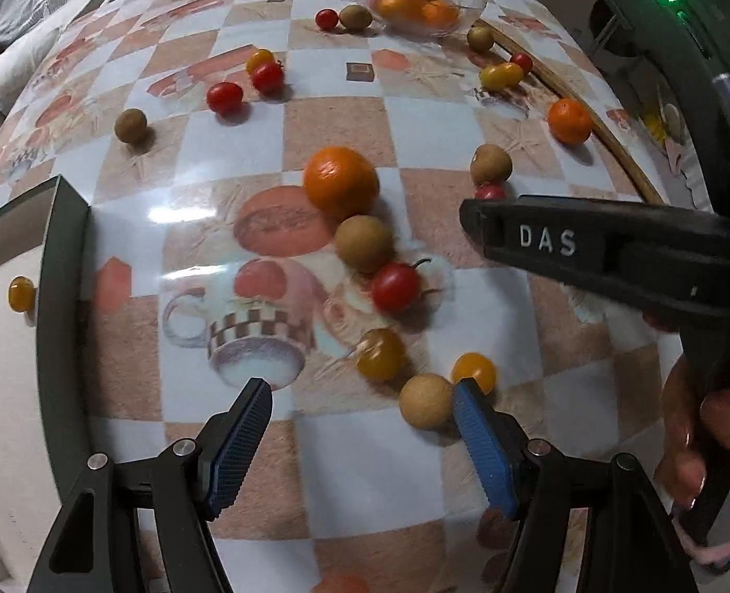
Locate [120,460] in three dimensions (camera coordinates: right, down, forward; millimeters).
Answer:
(-126, 84, 114)

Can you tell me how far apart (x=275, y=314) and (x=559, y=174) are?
215 mm

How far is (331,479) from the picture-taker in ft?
0.42

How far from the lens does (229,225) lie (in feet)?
0.50

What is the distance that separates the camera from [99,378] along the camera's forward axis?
123 millimetres

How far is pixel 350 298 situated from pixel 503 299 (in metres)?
0.08

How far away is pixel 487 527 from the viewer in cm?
12.9

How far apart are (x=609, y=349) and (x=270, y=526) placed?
221 millimetres

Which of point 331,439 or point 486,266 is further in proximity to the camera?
point 486,266

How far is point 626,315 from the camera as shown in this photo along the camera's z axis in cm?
17.3

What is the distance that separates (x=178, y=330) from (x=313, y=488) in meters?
0.10

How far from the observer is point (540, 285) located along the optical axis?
167 millimetres

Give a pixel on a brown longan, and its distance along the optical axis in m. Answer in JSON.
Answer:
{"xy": [425, 400], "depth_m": 0.125}

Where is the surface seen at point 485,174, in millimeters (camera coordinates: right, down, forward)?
(68, -69, 164)

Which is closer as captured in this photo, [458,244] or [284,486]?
[284,486]

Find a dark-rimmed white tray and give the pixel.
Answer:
(62, 276)

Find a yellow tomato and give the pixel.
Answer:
[473, 372]

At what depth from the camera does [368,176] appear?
0.452 feet

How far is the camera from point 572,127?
7.18 inches
